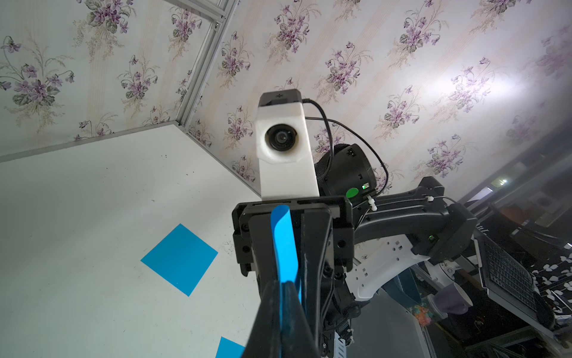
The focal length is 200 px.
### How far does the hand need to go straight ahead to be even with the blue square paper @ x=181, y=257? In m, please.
Estimated 0.266 meters.

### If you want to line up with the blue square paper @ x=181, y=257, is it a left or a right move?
Should be left.

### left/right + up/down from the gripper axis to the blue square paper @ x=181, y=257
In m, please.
Shift 0.228 meters to the left and 0.272 meters down.

